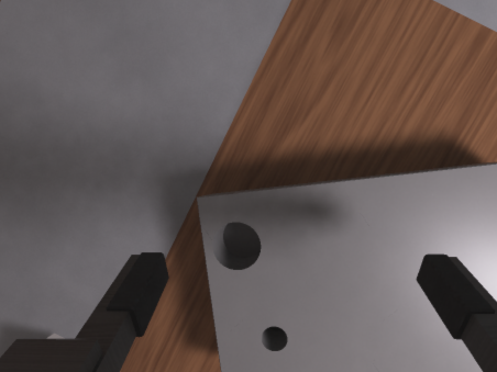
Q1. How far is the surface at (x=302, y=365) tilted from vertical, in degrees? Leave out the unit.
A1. 90

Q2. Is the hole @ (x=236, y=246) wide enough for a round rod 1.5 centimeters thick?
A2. Yes

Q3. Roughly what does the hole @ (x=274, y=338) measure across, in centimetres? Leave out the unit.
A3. 1.6

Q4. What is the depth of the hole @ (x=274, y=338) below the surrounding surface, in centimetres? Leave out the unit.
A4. 2.3

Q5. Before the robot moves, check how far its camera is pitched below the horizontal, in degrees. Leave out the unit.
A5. 81

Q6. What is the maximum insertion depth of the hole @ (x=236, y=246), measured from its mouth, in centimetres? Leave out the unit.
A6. 2.6

